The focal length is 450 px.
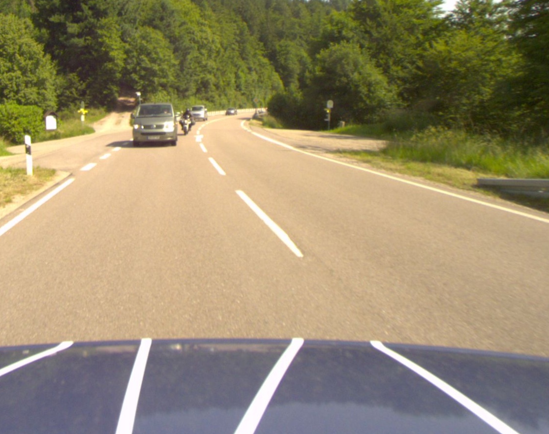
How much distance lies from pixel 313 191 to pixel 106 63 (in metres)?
48.1

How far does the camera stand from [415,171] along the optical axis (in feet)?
39.1

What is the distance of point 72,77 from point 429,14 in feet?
142

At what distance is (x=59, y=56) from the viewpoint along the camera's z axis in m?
58.6

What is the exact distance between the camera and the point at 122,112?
51632 millimetres

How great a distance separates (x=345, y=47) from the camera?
44.2m

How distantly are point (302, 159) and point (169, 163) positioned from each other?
4330mm

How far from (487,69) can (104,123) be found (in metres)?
36.6

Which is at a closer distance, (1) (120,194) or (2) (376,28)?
(1) (120,194)

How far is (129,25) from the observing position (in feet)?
186

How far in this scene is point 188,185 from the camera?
32.3 ft

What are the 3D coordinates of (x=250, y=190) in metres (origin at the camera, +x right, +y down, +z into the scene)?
(-0.51, -0.52, 9.47)

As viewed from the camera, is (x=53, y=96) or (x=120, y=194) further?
(x=53, y=96)

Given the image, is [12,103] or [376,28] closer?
[12,103]

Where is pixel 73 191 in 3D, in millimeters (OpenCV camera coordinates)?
(-4159, -418, 8849)

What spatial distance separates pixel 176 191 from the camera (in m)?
9.16

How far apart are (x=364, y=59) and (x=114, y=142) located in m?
29.9

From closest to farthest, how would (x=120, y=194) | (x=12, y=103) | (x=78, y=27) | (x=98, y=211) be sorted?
(x=98, y=211), (x=120, y=194), (x=12, y=103), (x=78, y=27)

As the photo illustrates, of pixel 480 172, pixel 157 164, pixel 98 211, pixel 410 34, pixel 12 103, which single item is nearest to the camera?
pixel 98 211

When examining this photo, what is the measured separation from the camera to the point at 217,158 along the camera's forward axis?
15082 millimetres

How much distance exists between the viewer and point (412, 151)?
15097mm

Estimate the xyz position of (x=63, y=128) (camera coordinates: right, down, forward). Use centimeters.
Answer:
(-1903, -749, 3739)

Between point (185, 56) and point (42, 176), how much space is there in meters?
64.0
